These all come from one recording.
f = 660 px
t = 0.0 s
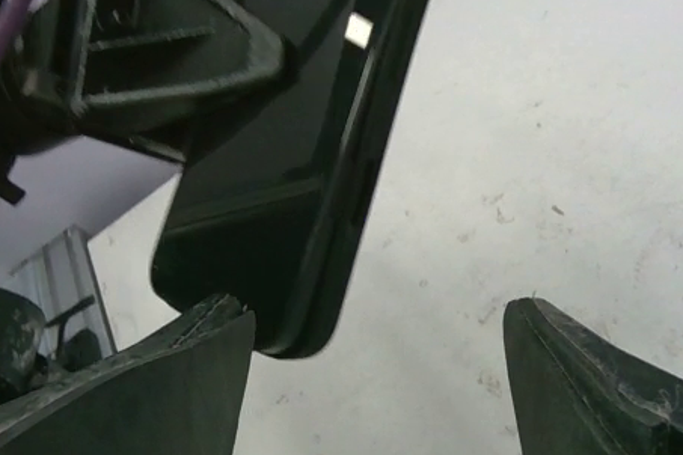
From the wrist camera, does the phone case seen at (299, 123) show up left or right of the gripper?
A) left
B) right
A
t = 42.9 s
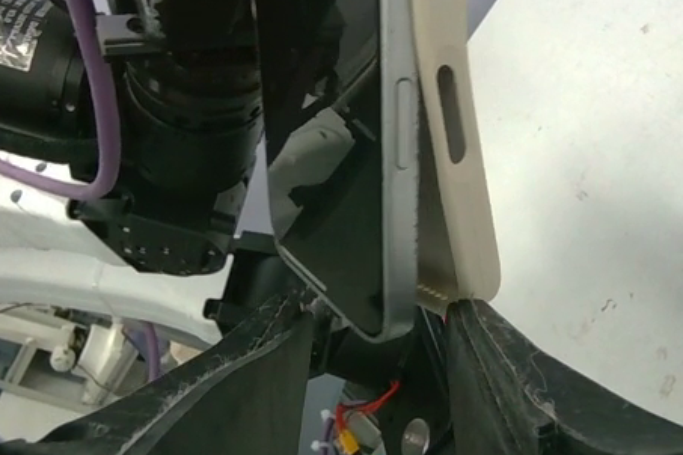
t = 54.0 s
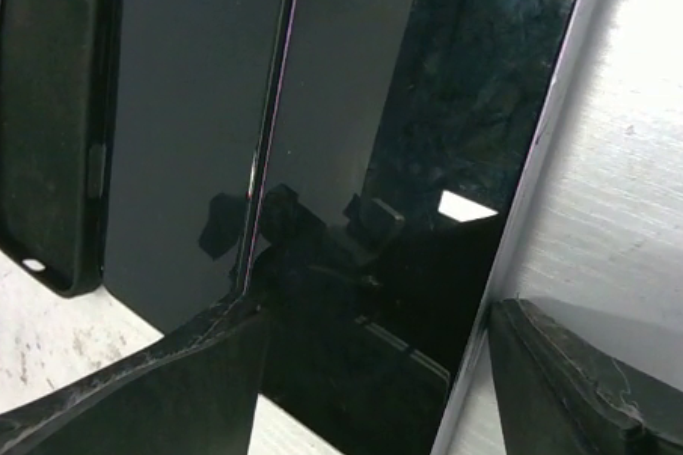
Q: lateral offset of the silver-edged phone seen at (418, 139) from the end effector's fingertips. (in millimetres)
Right by 10 millimetres.
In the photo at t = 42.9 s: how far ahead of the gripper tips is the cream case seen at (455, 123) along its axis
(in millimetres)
12 millimetres.
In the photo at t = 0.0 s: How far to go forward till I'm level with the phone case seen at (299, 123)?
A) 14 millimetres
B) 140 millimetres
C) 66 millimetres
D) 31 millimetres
C
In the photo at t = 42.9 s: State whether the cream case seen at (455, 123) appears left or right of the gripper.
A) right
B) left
A
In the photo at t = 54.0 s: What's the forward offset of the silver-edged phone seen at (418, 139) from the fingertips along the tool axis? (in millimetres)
27 millimetres.
